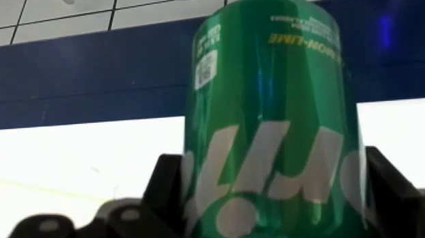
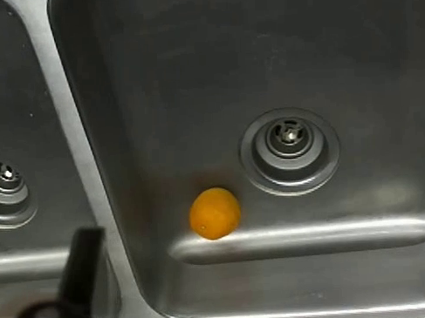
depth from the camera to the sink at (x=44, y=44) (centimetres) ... 57
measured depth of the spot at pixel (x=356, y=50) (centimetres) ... 66
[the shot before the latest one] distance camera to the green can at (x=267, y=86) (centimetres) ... 14
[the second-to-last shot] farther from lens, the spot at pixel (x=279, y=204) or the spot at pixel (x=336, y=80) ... spot at pixel (x=336, y=80)
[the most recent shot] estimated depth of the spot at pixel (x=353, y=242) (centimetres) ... 76
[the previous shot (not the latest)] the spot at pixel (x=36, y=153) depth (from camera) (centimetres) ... 33
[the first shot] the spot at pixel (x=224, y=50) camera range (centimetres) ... 15
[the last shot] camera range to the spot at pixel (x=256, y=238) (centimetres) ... 78
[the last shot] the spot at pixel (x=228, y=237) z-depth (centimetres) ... 79
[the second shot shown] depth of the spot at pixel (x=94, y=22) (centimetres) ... 65
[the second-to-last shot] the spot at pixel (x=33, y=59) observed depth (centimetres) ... 34
